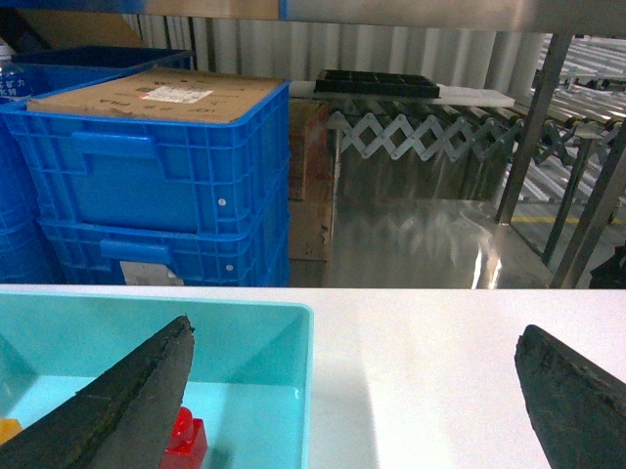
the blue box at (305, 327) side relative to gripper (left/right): Left.
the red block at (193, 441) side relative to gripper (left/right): Left.
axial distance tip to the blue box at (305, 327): 18.3 centimetres.
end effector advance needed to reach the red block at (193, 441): 10.4 centimetres.
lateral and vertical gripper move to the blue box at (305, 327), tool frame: 2.4 centimetres to the left and 16.5 centimetres down.
